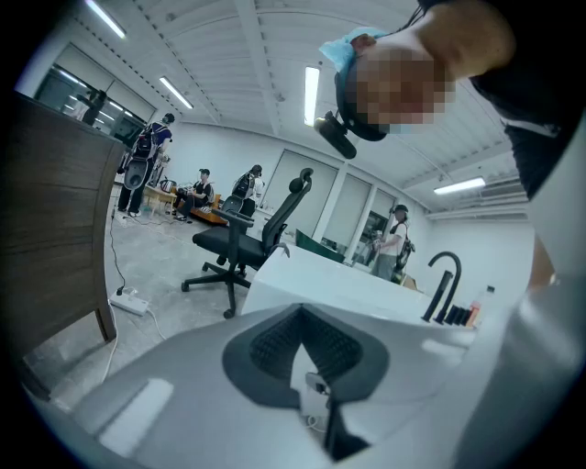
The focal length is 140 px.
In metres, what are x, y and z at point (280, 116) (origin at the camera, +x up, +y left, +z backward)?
(2.575, 0.289, -2.449)

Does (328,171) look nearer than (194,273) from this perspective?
No

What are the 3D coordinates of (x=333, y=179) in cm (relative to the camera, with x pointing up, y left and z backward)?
(140.8, -102.5, -329.7)

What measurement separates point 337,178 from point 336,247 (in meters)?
1.73

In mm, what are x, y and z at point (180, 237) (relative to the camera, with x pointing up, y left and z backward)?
(-37, 1520, -1564)

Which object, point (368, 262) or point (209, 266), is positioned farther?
point (368, 262)

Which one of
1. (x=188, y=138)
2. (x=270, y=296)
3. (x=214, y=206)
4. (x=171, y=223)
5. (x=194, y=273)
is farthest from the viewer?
(x=188, y=138)

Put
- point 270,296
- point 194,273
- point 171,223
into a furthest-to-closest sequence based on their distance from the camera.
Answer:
point 171,223 > point 194,273 > point 270,296

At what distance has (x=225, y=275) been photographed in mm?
940

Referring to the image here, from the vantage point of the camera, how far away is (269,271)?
0.34 m

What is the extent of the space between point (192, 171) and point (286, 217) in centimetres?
412.0

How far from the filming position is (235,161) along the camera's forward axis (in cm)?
325.4

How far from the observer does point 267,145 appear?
3227 millimetres

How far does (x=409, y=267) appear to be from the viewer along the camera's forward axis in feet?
10.43

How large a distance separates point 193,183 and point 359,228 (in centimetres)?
468.3

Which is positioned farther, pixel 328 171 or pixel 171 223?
pixel 328 171

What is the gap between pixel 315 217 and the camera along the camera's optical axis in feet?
11.02

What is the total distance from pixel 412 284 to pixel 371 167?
278.6cm

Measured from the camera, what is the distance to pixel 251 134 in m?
3.21

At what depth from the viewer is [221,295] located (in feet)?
3.05

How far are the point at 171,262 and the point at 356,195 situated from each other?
374.9cm

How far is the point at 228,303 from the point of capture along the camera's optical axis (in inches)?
34.60

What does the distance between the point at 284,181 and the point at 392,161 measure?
2571 mm
